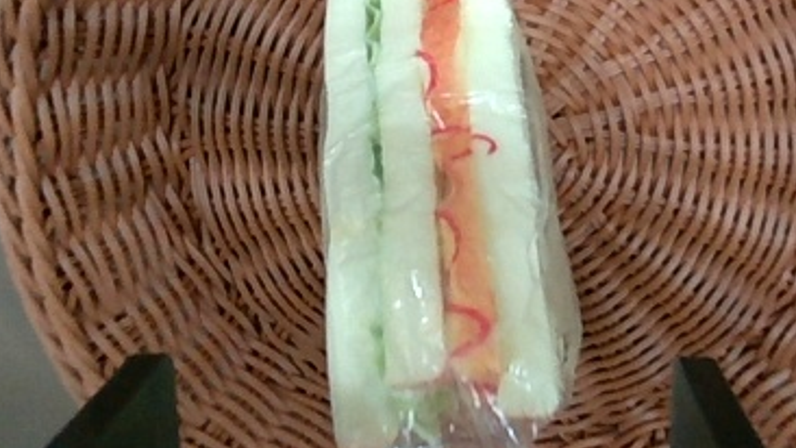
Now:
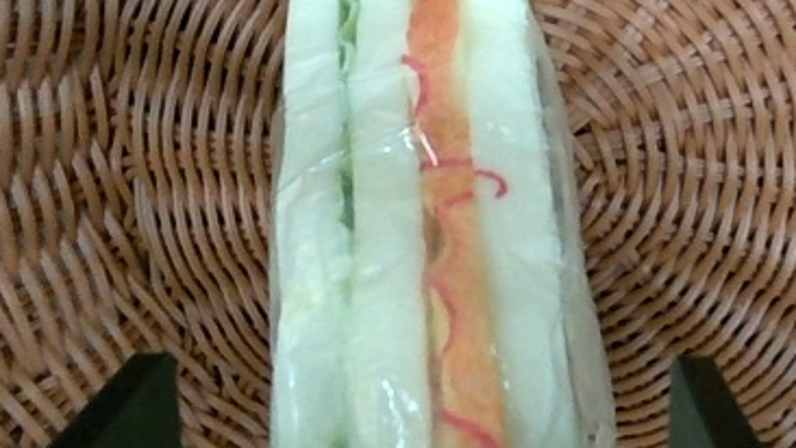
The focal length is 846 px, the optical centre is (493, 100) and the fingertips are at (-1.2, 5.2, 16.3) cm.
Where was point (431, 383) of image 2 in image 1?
[442, 283]
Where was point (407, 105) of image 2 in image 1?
[421, 87]
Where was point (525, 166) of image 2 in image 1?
[509, 130]
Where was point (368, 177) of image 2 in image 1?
[393, 139]
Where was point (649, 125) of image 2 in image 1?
[611, 109]
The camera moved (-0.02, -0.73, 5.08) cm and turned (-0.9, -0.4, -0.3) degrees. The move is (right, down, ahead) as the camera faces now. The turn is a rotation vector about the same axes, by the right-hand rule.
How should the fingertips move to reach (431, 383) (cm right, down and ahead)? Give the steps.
Match in image 1: (442, 283)
Lens distortion: small
Corrected for the turn = (442, 283) rotated by (0.9, 0.4, 0.3) degrees = (447, 269)
Disparity in y = 269 − 383 = -114 px
Pixels from centre = 269 − 100 = 169 px
Depth = (focal length × move down − pixels from centre × move ahead) / disparity = (846 × (-0.73) − 169 × 5.08) / (-114) = (-617.58 − 858.52) / (-114) = -1476.1 / (-114) = 12.9 cm
Right of the camera = (x − centre x) × depth / focal length = (431 − 493) × 12.9 / 846 = -0.9 cm
Down from the camera = (y − centre y) × depth / focal length = (383 − 100) × 12.9 / 846 = 4.3 cm
Offset = (right, down, depth) − fingertips = (-0.9, 4.3, 12.9) − (-1.2, 5.2, 16.3) = (0.3, -0.9, -3.4) cm
Would the fingertips close on that exact spot? maybe
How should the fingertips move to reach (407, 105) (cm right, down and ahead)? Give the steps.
Match in image 1: (421, 87)
Lens distortion: small
Corrected for the turn = (421, 87) rotated by (0.9, 0.4, 0.3) degrees = (427, 73)
Disparity in y = 73 − 105 = -32 px
Pixels from centre = 73 − 100 = -27 px
Depth = (focal length × move down − pixels from centre × move ahead) / disparity = (846 × (-0.73) − (-27) × 5.08) / (-32) = (-617.58 − (-137.16)) / (-32) = -480.42 / (-32) = 15.0 cm
Right of the camera = (x − centre x) × depth / focal length = (407 − 493) × 15.0 / 846 = -1.5 cm
Down from the camera = (y − centre y) × depth / focal length = (105 − 100) × 15.0 / 846 = 0.1 cm
Offset = (right, down, depth) − fingertips = (-1.5, 0.1, 15.0) − (-1.2, 5.2, 16.3) = (-0.3, -5.1, -1.3) cm
Would the fingertips close on that exact spot? no
